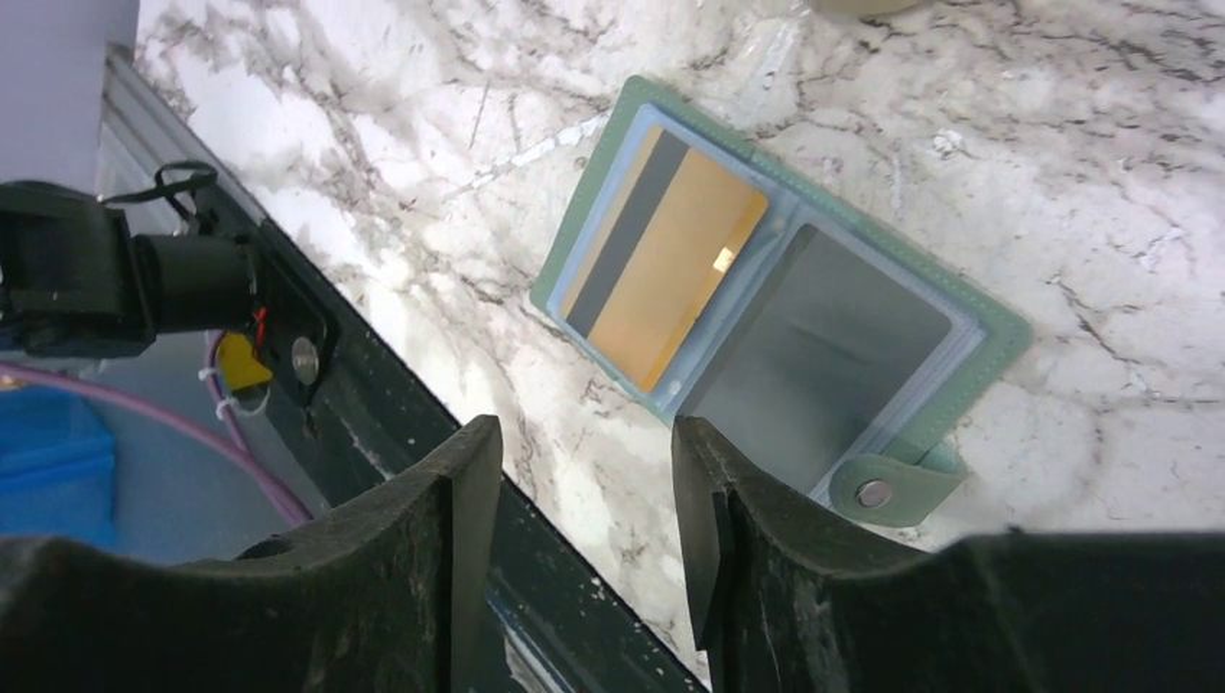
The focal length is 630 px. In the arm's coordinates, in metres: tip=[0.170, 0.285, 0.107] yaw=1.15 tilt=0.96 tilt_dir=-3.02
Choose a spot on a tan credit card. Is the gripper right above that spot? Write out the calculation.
Tan credit card: at (682, 217)
Spot straight below the gripper: (740, 384)
Error right in the picture ≈ -0.022 m
Error up in the picture ≈ 0.058 m
Picture right, in the arm's axes = (cos(yaw), sin(yaw)) = (cos(1.15), sin(1.15)) = (0.408, 0.913)
Picture up, in the arm's axes = (-sin(yaw), cos(yaw)) = (-0.913, 0.408)
Move = error right × picture right + error up × picture up = -0.022 × (0.408, 0.913) + 0.058 × (-0.913, 0.408) = (-0.062, 0.004) m
Goal = tip + move = (0.170, 0.285) + (-0.062, 0.004) = (0.108, 0.289) m
Length of the move = √((-0.062)² + 0.004²) = 0.062 m
Lined up (within 0.02 m)? 0.062 ≥ 0.02, so no
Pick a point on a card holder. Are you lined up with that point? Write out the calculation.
Card holder: at (793, 331)
Spot straight below the gripper: (740, 384)
Error right in the picture ≈ 0.019 m
Error up in the picture ≈ 0.019 m
Picture right, in the arm's axes = (cos(yaw), sin(yaw)) = (cos(1.15), sin(1.15)) = (0.408, 0.913)
Picture up, in the arm's axes = (-sin(yaw), cos(yaw)) = (-0.913, 0.408)
Move = error right × picture right + error up × picture up = 0.019 × (0.408, 0.913) + 0.019 × (-0.913, 0.408) = (-0.010, 0.025) m
Goal = tip + move = (0.170, 0.285) + (-0.010, 0.025) = (0.160, 0.310) m
Length of the move = √((-0.010)² + 0.025²) = 0.027 m
Lined up (within 0.02 m)? 0.027 ≥ 0.02, so no
